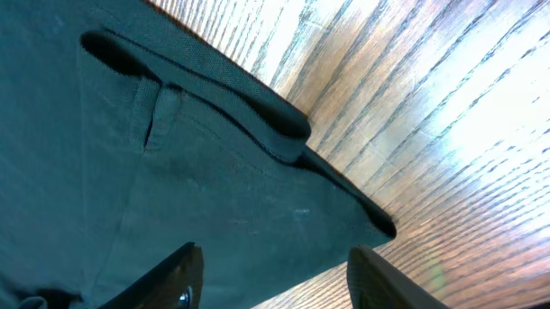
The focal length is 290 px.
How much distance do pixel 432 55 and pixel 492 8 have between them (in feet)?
0.071

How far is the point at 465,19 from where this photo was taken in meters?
0.099

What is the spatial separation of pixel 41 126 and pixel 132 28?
121 mm

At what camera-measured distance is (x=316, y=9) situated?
11.0 centimetres

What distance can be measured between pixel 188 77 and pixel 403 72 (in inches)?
3.77

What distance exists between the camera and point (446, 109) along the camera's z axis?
0.118 meters

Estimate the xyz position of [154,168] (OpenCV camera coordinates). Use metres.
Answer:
(-0.077, 0.009, 0.186)

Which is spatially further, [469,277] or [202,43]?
[469,277]

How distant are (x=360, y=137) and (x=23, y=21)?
7.24 inches

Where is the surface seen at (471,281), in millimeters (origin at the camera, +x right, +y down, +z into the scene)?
(113, 74, 168)

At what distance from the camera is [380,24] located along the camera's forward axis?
10.7 cm

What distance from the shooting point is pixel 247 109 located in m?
0.140

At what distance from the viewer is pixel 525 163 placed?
121 mm

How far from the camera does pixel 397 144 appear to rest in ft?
0.436

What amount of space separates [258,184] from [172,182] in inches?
2.39

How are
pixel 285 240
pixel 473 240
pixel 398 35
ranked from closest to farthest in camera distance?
pixel 398 35
pixel 473 240
pixel 285 240

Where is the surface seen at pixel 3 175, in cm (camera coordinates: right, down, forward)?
(-23.9, 1.8, 25.4)

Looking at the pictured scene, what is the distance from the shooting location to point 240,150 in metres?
0.156

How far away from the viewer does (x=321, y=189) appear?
15.5 centimetres

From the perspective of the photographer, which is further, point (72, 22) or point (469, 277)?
point (469, 277)

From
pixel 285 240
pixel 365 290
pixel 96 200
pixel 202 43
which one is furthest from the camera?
pixel 96 200

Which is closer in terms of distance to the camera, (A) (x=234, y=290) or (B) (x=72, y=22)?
(B) (x=72, y=22)

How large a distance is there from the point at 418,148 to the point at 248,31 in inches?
3.57
